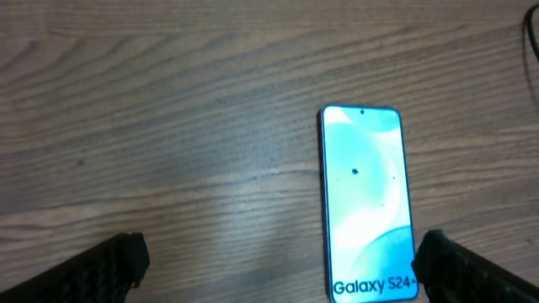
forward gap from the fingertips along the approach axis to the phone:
103 millimeters
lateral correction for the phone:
right
